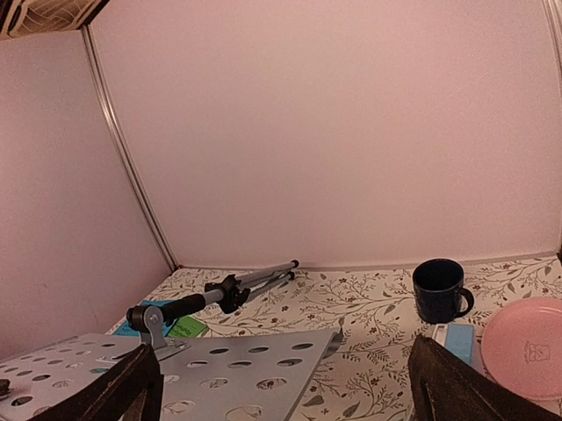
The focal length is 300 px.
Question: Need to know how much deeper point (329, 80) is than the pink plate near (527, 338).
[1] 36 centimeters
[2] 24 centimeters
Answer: 2

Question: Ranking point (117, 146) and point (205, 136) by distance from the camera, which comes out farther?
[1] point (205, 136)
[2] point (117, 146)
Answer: 2

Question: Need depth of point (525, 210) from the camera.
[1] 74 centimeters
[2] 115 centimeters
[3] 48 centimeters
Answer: 3

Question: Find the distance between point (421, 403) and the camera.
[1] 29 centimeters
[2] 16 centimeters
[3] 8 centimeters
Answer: 3

